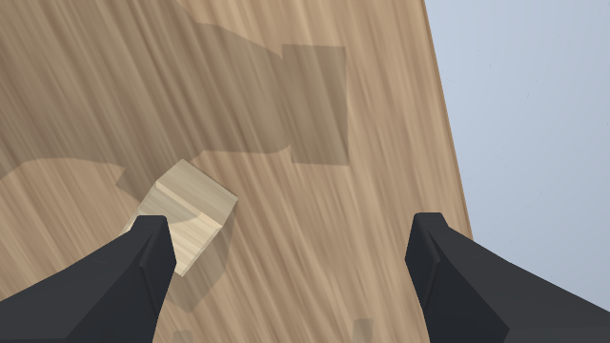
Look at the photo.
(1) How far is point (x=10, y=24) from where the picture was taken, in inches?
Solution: 5.8 inches
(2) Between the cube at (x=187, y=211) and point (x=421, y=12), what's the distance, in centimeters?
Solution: 11.1 centimeters
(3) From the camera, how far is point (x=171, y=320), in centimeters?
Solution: 19.2 centimeters
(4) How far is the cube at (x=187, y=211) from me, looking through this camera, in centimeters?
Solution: 13.8 centimeters
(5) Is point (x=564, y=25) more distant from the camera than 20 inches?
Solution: Yes
